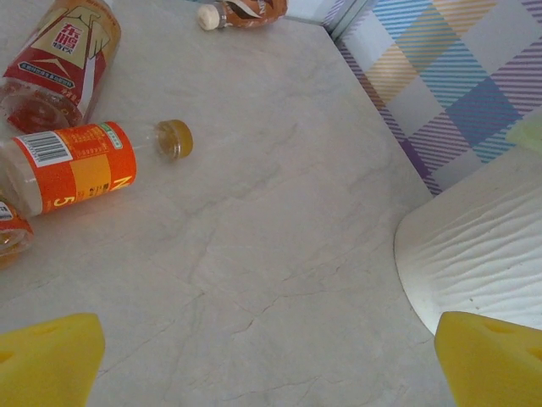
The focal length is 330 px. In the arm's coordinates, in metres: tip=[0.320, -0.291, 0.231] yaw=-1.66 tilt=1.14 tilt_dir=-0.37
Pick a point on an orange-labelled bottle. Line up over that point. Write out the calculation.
Orange-labelled bottle: pixel (76, 167)
Where the gripper would land: (125, 394)
Offset right in the picture ≈ -0.077 m
Offset up in the picture ≈ 0.139 m
Picture right, in the arm's axes = (cos(yaw), sin(yaw)) = (cos(-1.66), sin(-1.66)) = (-0.089, -0.996)
Picture up, in the arm's axes = (-sin(yaw), cos(yaw)) = (0.996, -0.089)
Move = offset right × picture right + offset up × picture up = -0.077 × (-0.089, -0.996) + 0.139 × (0.996, -0.089) = (0.145, 0.064) m
New position = tip + move = (0.320, -0.291) + (0.145, 0.064) = (0.465, -0.227) m
Distance to move = √(0.145² + 0.064²) = 0.158 m
Lined up before the move (within 0.02 m)? 0.158 ≥ 0.02, so no
